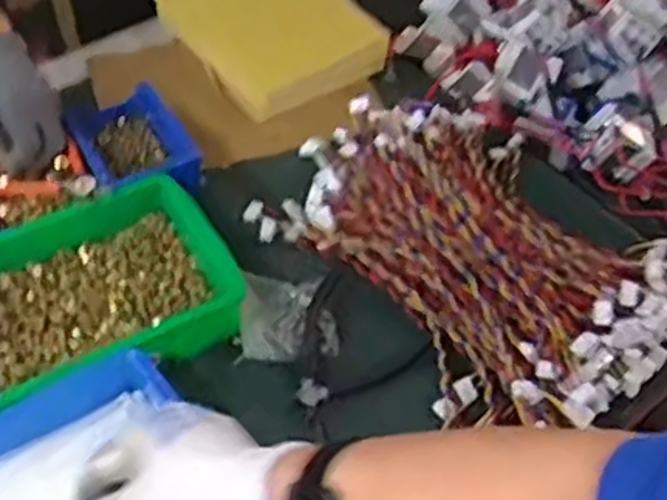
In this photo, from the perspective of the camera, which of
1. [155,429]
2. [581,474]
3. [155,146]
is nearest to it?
[581,474]

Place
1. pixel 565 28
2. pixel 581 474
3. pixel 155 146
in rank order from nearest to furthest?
pixel 581 474
pixel 155 146
pixel 565 28

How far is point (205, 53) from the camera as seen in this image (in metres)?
1.147

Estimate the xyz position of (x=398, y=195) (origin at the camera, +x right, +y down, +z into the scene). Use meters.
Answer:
(0.066, -0.055, 0.916)

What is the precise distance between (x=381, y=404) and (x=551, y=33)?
1.846ft

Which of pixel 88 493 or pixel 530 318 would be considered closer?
pixel 88 493

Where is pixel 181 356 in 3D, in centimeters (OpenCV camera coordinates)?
(-13.4, 9.5, 82.8)

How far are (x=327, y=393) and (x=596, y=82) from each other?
559 millimetres

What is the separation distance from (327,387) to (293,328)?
0.225 feet

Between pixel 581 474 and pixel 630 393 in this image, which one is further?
pixel 630 393

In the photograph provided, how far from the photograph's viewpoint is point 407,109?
3.202 ft

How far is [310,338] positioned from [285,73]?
403mm

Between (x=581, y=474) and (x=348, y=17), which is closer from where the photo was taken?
(x=581, y=474)

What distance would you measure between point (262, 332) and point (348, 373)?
0.087 m

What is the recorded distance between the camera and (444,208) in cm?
89.4

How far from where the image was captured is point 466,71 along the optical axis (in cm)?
117.1

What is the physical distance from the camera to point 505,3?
121.8 centimetres

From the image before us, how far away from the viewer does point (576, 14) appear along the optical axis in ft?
3.683

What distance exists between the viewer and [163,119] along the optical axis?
0.980 metres

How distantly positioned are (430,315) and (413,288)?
33 mm

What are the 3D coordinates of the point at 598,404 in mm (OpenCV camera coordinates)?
(230, 135, 780)

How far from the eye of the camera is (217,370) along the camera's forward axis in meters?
0.840

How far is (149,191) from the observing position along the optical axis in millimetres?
893
